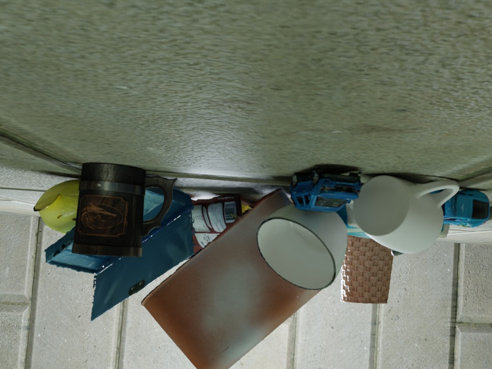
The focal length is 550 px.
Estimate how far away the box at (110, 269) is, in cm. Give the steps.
Edges: (59, 267), (181, 191)
Actual size ≈ 20.3 cm
Size in pixels = √((181 - 59)² + (267 - 191)²) = 144 px
Depth = focal length × actual size / size in pixels = 550 × 20.3 / 144 = 77.5 cm
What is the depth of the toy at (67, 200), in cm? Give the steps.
Edges: (34, 205), (170, 205)
Actual size ≈ 21.4 cm
Size in pixels = 170 - 34 = 136 px
Depth = focal length × actual size / size in pixels = 550 × 21.4 / 136 = 86.5 cm
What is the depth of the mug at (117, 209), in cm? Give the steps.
Edges: (77, 201), (171, 201)
Actual size ≈ 11.6 cm
Size in pixels = 171 - 77 = 94 px
Depth = focal length × actual size / size in pixels = 550 × 11.6 / 94 = 67.9 cm
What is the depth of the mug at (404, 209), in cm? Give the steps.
Edges: (350, 211), (443, 211)
Actual size ≈ 10.4 cm
Size in pixels = 443 - 350 = 93 px
Depth = focal length × actual size / size in pixels = 550 × 10.4 / 93 = 61.5 cm
